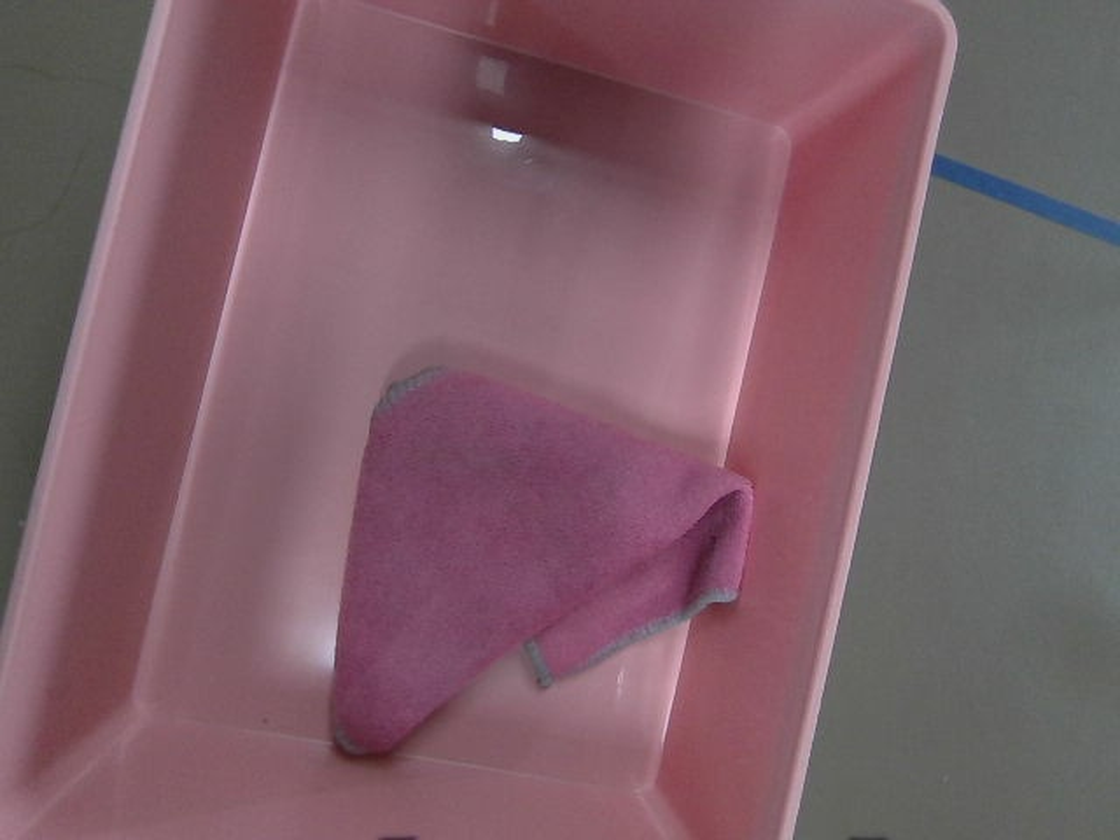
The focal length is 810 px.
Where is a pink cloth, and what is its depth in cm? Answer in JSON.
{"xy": [515, 520], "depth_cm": 32.9}
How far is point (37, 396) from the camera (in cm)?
32.2
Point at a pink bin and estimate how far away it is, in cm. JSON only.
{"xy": [643, 214], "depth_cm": 35.7}
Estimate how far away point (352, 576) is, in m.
0.33
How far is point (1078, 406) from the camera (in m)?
0.39
